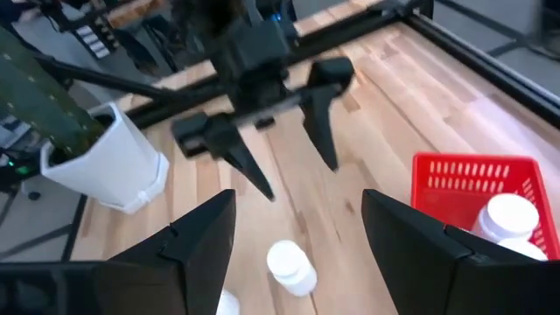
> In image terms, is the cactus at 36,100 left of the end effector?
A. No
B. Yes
B
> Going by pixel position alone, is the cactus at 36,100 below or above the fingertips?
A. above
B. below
A
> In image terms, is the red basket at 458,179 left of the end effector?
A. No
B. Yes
A
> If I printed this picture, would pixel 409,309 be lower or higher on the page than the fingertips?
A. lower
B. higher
A
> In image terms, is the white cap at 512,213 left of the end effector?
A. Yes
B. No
B
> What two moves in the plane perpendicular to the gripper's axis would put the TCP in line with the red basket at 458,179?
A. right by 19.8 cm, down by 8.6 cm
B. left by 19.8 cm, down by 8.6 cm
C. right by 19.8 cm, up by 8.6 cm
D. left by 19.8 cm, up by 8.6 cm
A
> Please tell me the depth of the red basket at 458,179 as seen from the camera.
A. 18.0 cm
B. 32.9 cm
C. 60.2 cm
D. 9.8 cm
B
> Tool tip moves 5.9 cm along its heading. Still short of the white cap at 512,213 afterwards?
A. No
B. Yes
B
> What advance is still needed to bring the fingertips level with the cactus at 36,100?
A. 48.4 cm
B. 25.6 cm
B
